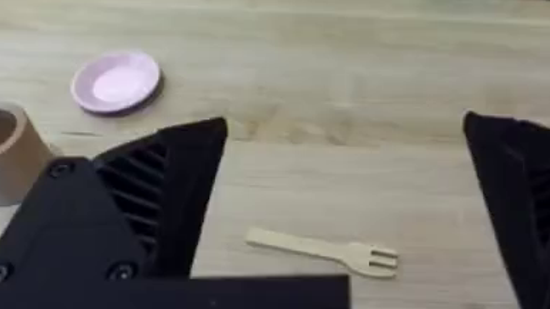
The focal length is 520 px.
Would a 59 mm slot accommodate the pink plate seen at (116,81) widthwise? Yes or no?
No
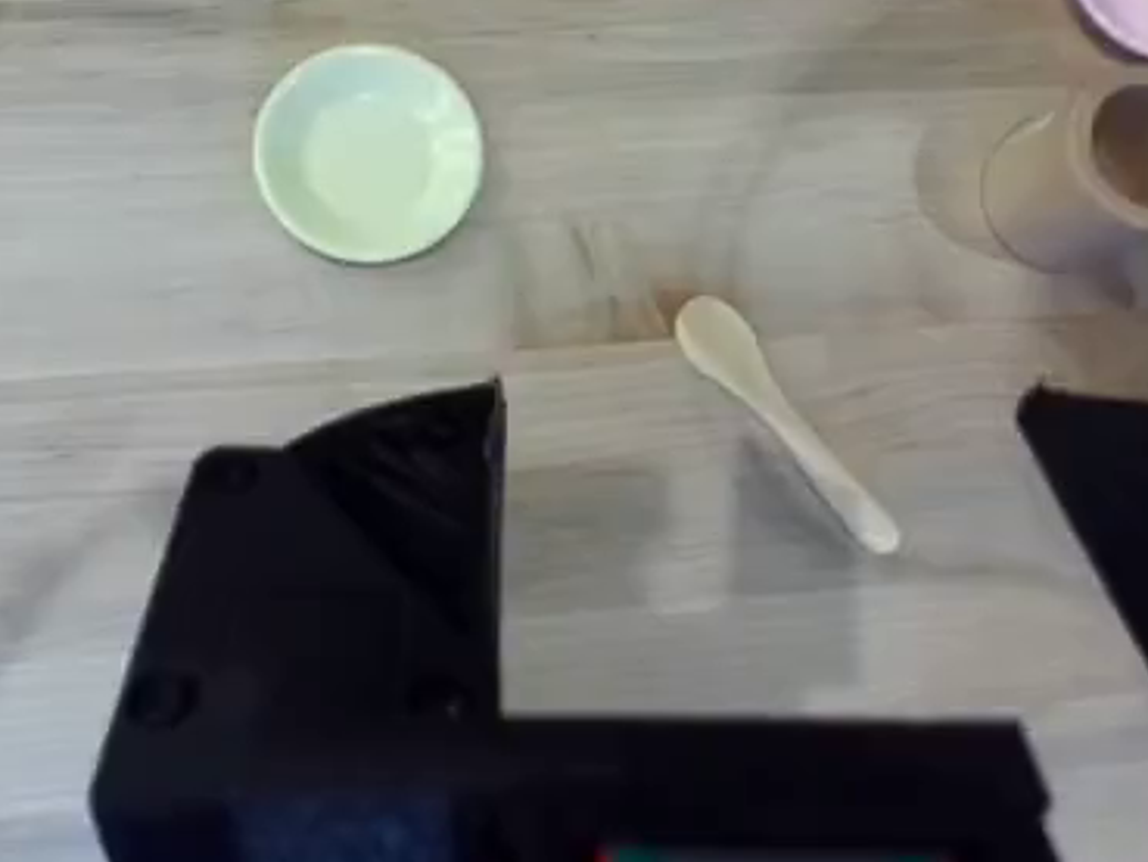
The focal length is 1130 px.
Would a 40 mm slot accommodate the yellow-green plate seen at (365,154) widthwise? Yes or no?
No
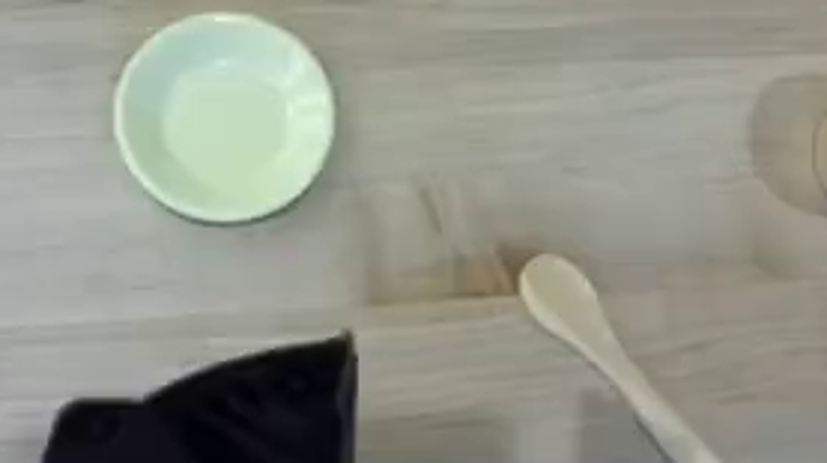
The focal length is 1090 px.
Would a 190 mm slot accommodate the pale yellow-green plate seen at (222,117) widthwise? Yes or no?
Yes
